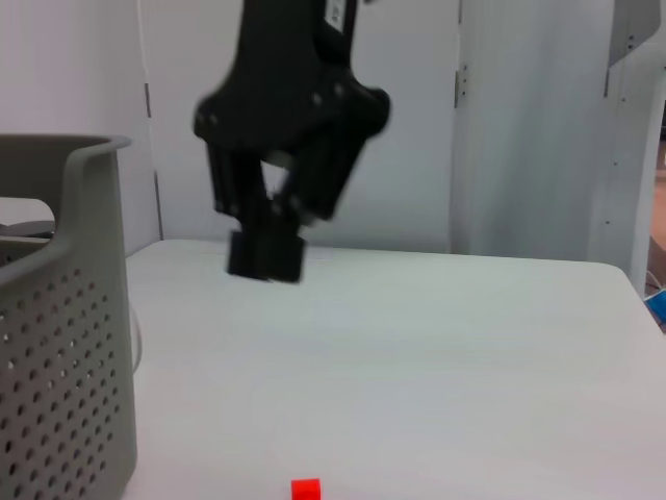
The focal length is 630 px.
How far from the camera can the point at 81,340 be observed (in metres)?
0.294

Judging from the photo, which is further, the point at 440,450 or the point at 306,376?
the point at 306,376

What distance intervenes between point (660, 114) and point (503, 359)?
128.8 cm

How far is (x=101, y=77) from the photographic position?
741 mm

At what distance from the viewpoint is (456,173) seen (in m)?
0.793

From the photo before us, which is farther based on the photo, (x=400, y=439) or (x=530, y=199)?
(x=530, y=199)

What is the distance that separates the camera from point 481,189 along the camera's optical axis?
79.4 cm

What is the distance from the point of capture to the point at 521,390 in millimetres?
459

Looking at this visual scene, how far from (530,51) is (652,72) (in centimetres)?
93.4

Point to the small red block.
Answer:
(307, 488)

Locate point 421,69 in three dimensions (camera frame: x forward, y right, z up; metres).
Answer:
(0.764, 0.115, 0.222)

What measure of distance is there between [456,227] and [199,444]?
0.502 meters

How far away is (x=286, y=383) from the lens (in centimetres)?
47.2

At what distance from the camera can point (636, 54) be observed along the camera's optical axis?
4.923 feet

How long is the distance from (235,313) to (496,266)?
313 millimetres

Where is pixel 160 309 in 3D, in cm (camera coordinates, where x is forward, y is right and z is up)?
(61.7, -16.0, -5.4)

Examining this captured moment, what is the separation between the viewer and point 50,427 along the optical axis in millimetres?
272

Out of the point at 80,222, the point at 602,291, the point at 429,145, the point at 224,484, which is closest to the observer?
the point at 80,222
